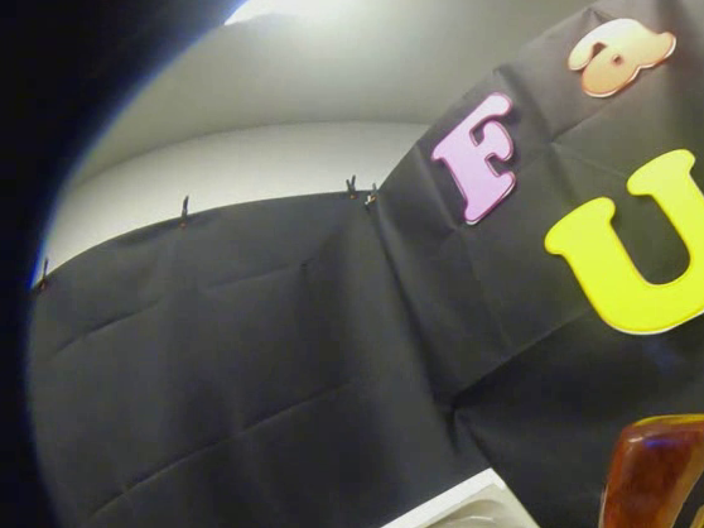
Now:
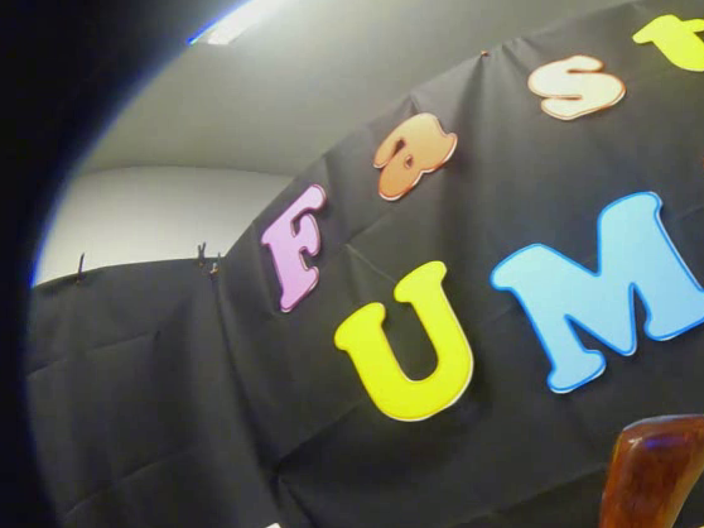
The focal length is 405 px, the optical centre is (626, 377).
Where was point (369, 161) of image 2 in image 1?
[560, 65]
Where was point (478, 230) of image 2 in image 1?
out of view
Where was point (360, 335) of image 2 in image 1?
[580, 236]
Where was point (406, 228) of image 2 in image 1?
[629, 122]
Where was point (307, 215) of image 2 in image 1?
[490, 122]
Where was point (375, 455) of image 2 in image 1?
[590, 380]
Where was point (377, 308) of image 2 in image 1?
[604, 204]
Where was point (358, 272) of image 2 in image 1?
[571, 170]
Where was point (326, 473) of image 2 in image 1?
[523, 405]
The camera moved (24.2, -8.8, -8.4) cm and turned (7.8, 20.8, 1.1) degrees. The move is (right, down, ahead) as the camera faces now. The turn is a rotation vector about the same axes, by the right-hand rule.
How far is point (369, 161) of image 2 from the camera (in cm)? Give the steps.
Match in image 1: (560, 65)
Lens distortion: too large to triangulate
Depth by eye ≈ 69.9 cm
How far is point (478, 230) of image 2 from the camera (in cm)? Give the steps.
Match in image 1: out of view, so can't triangulate
Depth by eye ≈ 71.2 cm
